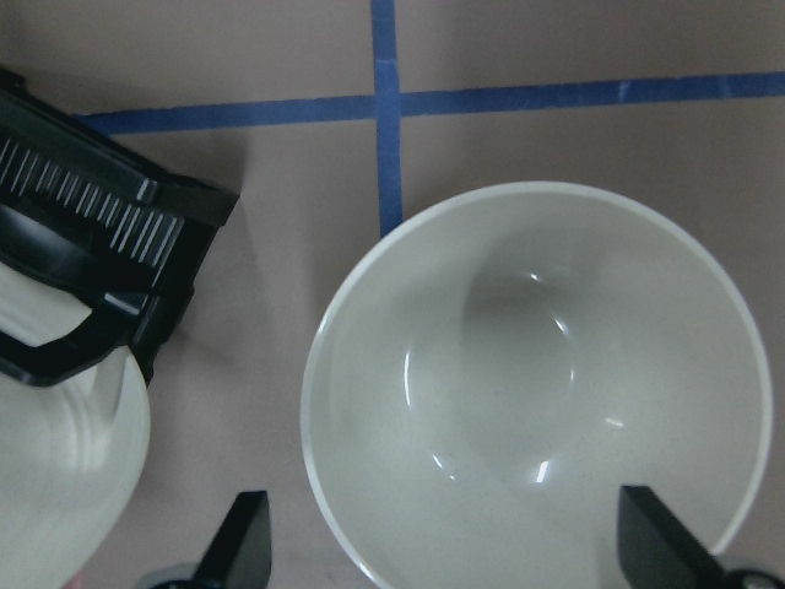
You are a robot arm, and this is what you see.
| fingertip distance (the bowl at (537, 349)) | 4.2 in |
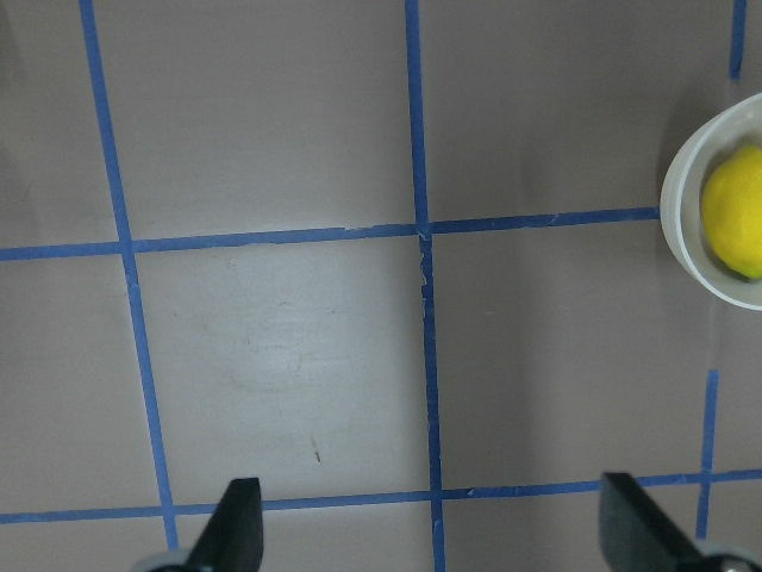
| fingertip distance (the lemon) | 13.8 in |
